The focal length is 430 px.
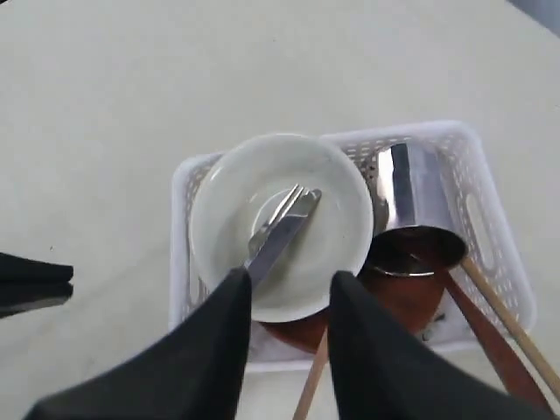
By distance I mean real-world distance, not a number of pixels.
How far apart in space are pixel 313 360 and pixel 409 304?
7.5 cm

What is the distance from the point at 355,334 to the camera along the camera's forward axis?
3.41 inches

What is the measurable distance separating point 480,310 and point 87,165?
0.372 m

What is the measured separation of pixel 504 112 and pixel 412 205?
0.652ft

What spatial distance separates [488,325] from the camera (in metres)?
0.240

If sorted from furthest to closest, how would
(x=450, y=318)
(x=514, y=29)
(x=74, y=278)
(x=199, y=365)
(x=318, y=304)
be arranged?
(x=514, y=29) > (x=74, y=278) > (x=450, y=318) > (x=318, y=304) > (x=199, y=365)

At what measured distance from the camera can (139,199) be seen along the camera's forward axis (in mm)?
409

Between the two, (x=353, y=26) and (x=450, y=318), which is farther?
(x=353, y=26)

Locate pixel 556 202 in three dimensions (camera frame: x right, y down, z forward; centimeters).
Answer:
(22.8, 0.8, 35.7)

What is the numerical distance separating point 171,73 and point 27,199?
19.5 centimetres

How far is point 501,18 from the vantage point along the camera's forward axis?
0.442 metres

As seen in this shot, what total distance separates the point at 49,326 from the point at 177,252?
174 mm

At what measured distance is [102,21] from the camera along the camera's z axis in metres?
0.522

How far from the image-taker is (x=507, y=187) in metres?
0.369

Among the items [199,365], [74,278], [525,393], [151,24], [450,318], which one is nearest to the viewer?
[199,365]

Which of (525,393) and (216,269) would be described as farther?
(216,269)

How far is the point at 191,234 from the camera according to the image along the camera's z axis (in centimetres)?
29.3

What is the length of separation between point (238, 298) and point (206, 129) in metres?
0.351

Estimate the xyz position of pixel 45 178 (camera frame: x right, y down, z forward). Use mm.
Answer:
(-236, -15, 439)

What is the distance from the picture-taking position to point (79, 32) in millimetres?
521

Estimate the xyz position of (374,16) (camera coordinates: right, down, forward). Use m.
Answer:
(0.101, -0.188, 0.463)

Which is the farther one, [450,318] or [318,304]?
[450,318]

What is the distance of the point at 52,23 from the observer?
536mm
